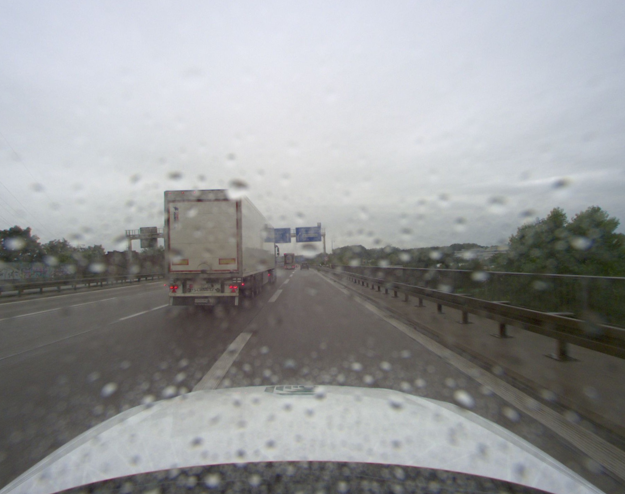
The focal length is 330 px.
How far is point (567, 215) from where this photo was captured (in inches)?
1213

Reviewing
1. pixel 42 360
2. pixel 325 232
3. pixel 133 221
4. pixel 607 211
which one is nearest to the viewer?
pixel 42 360

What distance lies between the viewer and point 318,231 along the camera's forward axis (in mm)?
78148

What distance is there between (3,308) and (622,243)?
39.9m

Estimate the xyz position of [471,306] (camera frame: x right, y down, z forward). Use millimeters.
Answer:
(2958, 1120, 6473)

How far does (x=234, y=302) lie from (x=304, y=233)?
68471 millimetres

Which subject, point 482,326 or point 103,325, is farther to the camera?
point 103,325

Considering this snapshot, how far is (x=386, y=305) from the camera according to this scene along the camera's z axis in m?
10.8

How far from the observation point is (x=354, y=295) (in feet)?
49.5

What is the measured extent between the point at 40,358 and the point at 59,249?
67.0 meters

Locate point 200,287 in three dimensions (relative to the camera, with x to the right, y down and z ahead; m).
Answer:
(-3.42, 1.21, 9.70)

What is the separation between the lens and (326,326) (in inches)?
310

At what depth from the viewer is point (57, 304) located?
1319 cm

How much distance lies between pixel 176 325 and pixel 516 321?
6.85m

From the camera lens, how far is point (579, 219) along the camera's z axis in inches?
1164

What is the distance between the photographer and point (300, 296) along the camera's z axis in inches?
604

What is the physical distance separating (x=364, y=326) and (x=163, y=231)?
210 ft

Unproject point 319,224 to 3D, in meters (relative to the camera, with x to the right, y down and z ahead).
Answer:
(1.24, -5.06, 78.21)

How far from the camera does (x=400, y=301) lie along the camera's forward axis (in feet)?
37.6

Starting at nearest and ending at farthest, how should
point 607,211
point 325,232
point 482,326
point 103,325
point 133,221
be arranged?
point 482,326 < point 103,325 < point 133,221 < point 607,211 < point 325,232

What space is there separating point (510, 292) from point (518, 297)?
295 mm

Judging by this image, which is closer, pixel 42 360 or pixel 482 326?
pixel 42 360

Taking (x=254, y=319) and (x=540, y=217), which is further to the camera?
(x=540, y=217)
